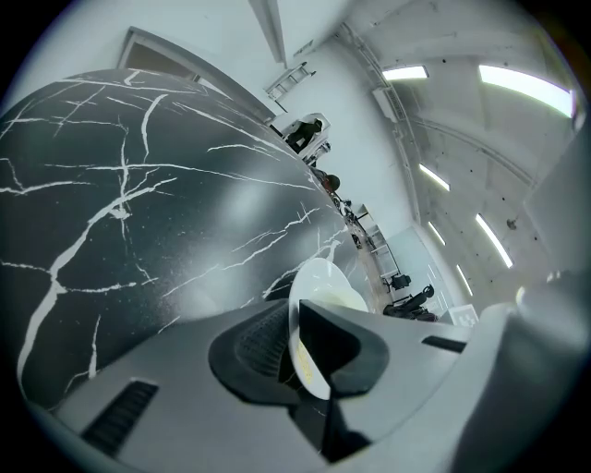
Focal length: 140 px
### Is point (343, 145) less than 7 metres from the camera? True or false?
True

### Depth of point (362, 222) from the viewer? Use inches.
224 inches

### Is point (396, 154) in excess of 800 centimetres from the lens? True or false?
False

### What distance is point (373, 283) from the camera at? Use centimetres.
364 centimetres

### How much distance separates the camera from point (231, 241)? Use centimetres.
12 centimetres

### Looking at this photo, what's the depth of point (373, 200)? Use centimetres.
492 centimetres

